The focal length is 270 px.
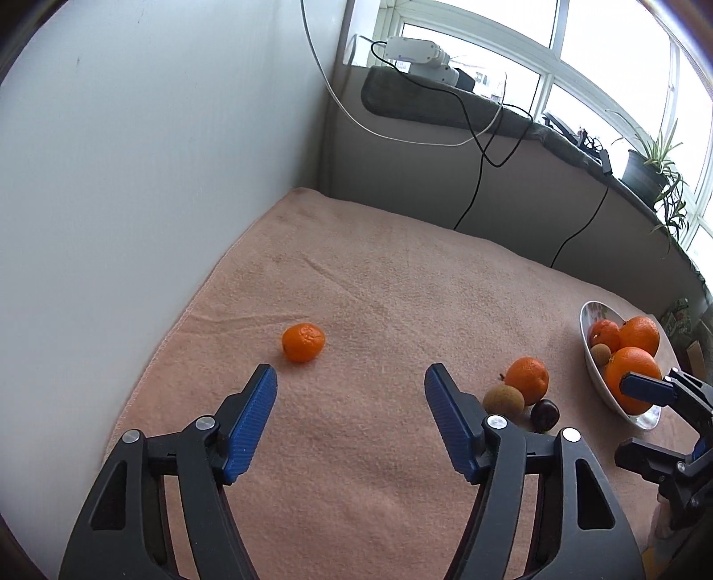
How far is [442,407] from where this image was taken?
0.090m

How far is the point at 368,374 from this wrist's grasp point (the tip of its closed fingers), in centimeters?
4.8

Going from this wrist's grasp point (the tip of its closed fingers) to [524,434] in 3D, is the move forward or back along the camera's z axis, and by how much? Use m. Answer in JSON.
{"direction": "back", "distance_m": 0.065}

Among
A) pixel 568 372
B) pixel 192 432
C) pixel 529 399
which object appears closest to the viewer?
pixel 192 432

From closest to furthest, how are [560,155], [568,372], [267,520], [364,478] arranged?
1. [267,520]
2. [364,478]
3. [568,372]
4. [560,155]

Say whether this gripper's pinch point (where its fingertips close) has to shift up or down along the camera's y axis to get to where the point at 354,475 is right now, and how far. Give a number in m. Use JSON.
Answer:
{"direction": "down", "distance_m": 0.061}

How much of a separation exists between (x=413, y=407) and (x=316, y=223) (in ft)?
0.694

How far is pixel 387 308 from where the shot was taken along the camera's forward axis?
0.723 feet

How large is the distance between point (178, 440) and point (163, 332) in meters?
0.114

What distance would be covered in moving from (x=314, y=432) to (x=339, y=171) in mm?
432

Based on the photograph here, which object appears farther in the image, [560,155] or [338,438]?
[560,155]

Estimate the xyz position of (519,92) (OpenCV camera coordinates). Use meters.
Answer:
(0.760, -0.920, 0.794)

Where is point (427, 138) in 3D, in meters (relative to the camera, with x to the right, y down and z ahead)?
(0.124, -0.256, 0.381)

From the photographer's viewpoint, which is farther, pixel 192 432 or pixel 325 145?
pixel 325 145

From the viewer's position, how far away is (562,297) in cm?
28.4

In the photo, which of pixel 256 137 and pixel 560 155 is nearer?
pixel 256 137

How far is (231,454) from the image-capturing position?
0.064 m

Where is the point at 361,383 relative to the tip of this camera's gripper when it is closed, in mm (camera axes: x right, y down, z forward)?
(7, 20, 38)

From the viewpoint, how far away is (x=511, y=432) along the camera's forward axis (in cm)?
6.6

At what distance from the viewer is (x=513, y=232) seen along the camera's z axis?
0.444 m

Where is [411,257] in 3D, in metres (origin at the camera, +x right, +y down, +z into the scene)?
(0.062, -0.041, 0.276)

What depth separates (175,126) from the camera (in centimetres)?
10.5

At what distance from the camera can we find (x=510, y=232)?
447 millimetres

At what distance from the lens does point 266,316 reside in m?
0.192

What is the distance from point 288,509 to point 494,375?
0.174 m

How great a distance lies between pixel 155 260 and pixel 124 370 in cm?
6.7

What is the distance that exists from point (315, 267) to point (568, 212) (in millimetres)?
495
